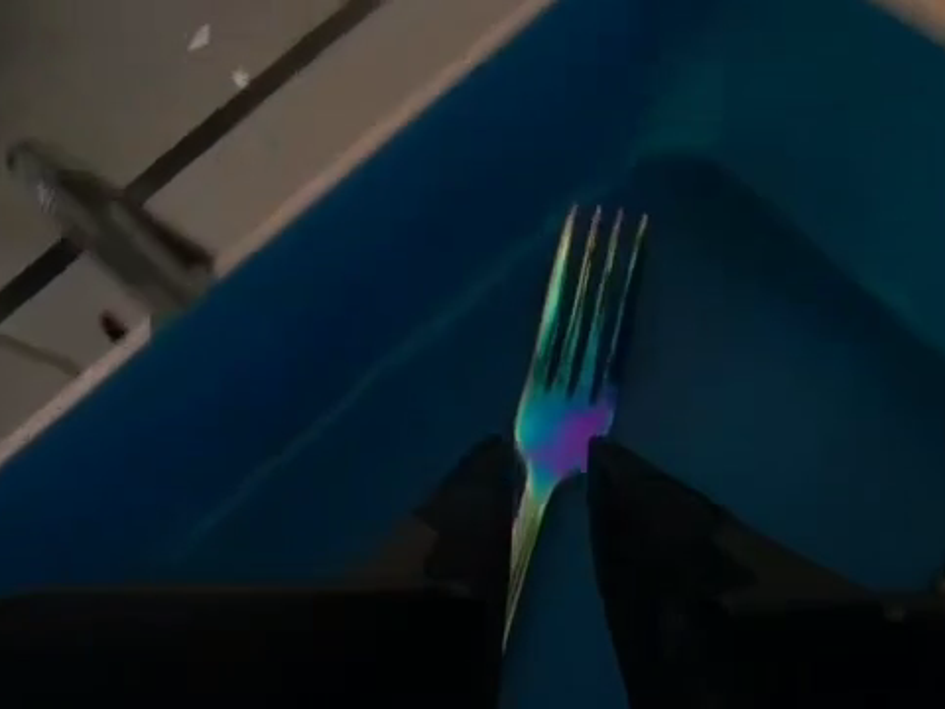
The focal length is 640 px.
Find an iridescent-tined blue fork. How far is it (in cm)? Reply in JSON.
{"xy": [566, 365], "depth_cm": 17.4}
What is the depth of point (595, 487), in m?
0.097
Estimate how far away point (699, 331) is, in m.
0.173
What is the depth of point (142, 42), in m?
1.440
